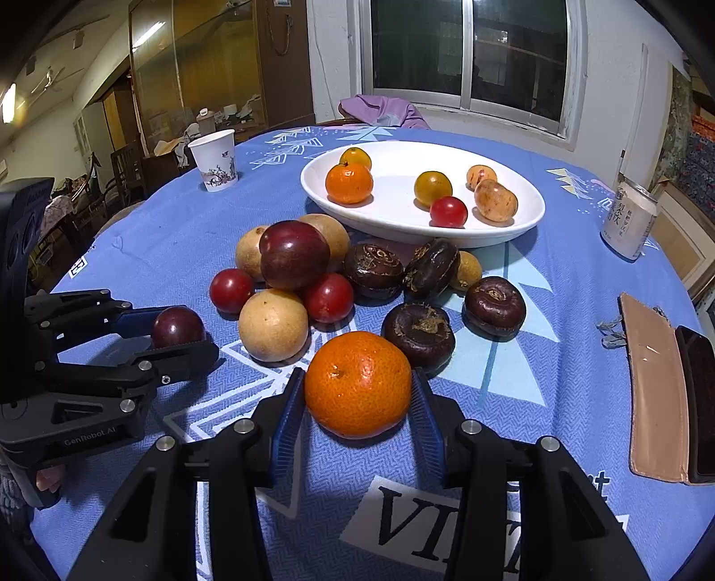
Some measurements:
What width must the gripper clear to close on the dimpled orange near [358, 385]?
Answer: The dimpled orange near [358, 385] is approximately 0.044 meters in width.
